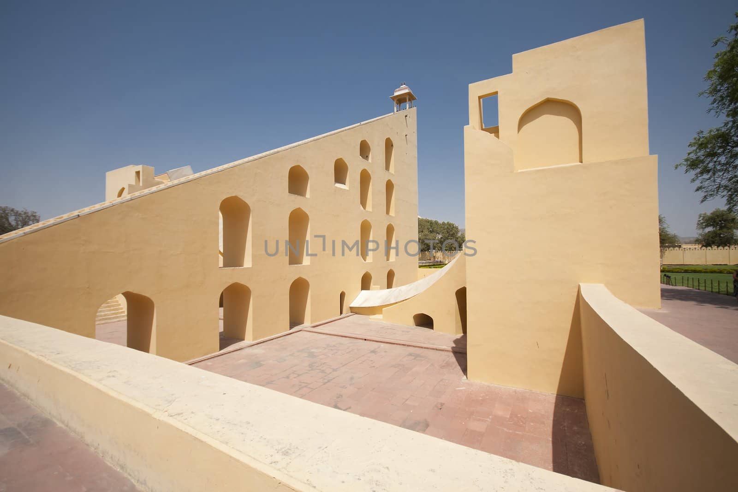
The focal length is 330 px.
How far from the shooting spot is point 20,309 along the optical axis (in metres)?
5.45

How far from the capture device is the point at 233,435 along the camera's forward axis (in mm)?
1438

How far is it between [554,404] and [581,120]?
5.20m

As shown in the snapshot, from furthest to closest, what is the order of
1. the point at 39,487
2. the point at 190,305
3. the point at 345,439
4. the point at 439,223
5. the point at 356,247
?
the point at 439,223, the point at 356,247, the point at 190,305, the point at 39,487, the point at 345,439

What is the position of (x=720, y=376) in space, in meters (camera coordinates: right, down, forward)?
(1.66, 0.61, 1.53)

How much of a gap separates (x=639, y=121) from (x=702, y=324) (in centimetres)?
355

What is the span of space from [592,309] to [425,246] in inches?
1592

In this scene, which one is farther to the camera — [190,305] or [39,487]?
[190,305]

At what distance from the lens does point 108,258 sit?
659cm

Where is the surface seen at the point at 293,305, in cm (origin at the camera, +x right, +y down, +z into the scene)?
(-297, 232, 1279)

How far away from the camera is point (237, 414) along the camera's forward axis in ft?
5.43

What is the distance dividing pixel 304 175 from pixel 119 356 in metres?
10.5

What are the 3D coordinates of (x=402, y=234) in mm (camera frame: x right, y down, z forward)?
(2016, -713, 19344)

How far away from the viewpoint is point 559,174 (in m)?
5.70

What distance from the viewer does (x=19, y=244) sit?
5.48m

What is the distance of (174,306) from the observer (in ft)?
25.4

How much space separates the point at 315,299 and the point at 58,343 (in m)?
9.58

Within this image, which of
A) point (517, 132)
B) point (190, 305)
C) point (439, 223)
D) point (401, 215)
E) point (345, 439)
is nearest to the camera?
point (345, 439)

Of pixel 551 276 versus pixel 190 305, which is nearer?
pixel 551 276

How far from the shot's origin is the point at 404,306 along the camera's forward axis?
39.1ft

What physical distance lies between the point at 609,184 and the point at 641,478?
495 centimetres

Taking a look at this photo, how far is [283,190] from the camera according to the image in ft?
35.6

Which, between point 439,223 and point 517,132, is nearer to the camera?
point 517,132
